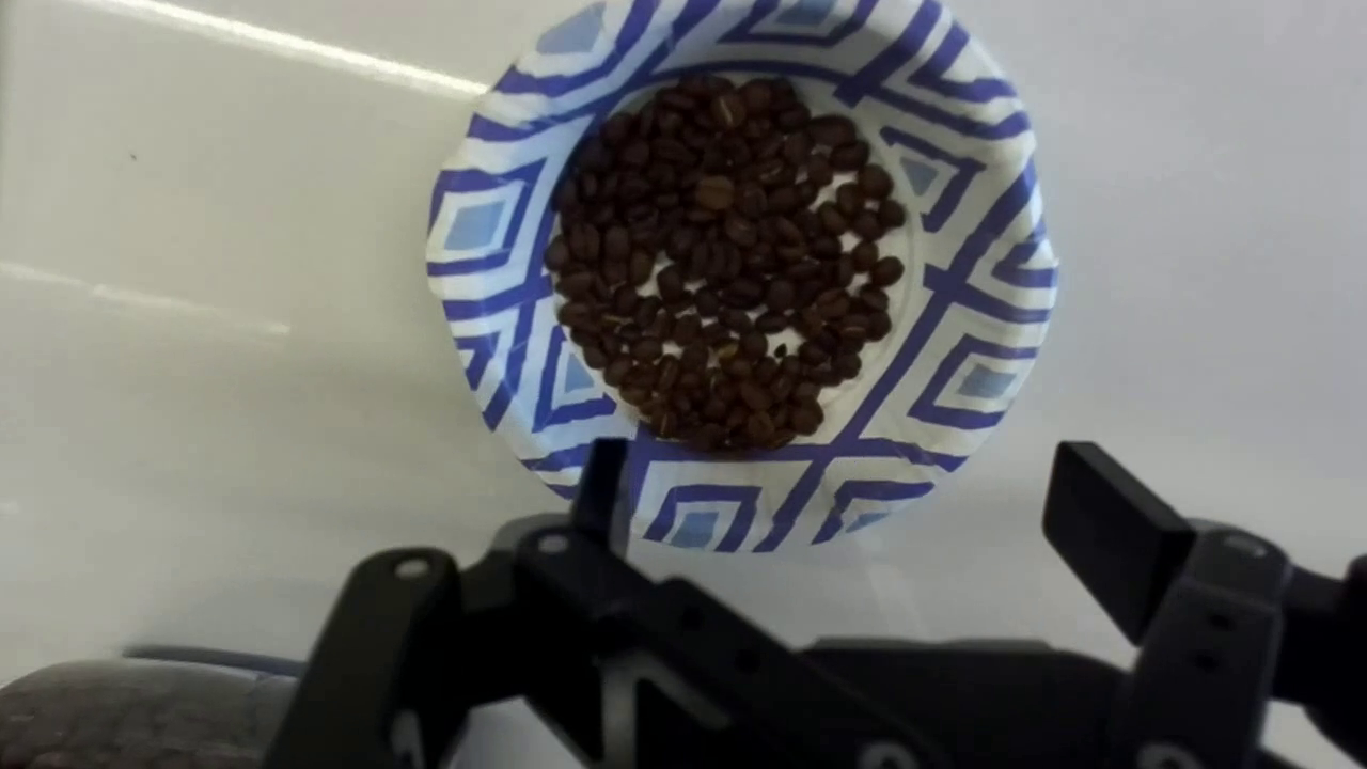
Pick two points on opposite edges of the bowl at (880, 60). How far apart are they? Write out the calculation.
Actual size: about 15.0 cm
Opposite edges: (429, 276), (1056, 276)
Apparent size = 1056 - 429 = 627 px
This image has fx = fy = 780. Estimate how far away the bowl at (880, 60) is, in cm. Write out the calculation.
Depth = focal length * actual size / apparent size = 780 * 15.0 / 627 = 18.7 cm
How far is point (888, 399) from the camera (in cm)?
22.5
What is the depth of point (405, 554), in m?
0.107
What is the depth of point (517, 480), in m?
0.251
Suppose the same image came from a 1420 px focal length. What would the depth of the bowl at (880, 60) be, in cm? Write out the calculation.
Depth = focal length * actual size / apparent size = 1420 * 15.0 / 627 = 34.0 cm
